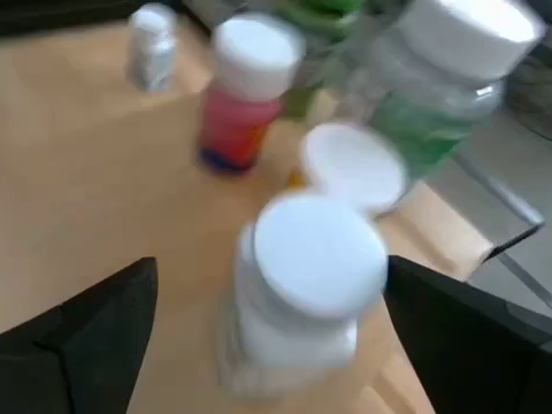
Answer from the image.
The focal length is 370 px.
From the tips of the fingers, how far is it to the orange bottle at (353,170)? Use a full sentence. Measured at the fingertips, my distance to the orange bottle at (353,170) is 0.064m.
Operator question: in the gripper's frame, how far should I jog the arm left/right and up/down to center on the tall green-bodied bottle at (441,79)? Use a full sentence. The in-plane displacement from the gripper axis to the tall green-bodied bottle at (441,79) amounts to 0.073m to the right and 0.052m up.
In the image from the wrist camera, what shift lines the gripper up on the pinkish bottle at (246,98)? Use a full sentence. To point right at the pinkish bottle at (246,98), I need to shift 0.008m to the left and 0.043m up.
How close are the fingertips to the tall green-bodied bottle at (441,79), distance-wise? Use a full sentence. The separation between the fingertips and the tall green-bodied bottle at (441,79) measures 0.112m.
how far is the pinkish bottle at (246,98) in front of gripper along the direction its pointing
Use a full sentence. The gripper's remaining advance to be level with the pinkish bottle at (246,98) is 0.082m.
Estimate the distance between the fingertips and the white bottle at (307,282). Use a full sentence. From the end effector fingertips to the white bottle at (307,282) it is 0.014m.
